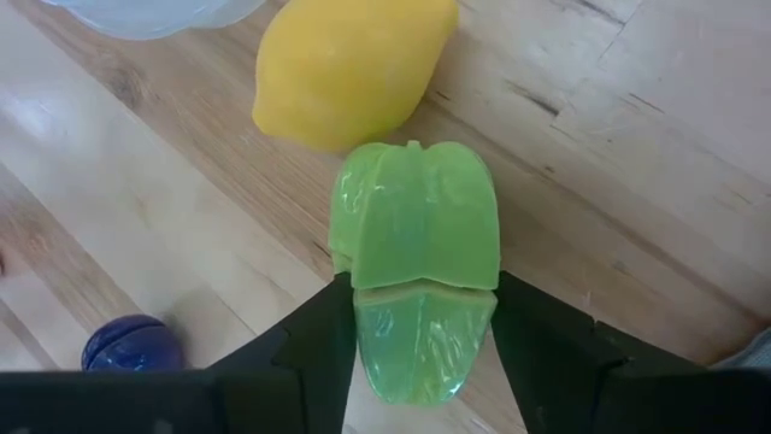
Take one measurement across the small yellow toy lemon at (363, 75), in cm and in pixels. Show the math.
Real size ≈ 4.8 cm
Edges: (255, 75), (431, 75)
Size in the image = 431 − 255 = 176 px
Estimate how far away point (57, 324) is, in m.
0.235
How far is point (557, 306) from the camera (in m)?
0.081
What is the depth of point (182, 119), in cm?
16.9
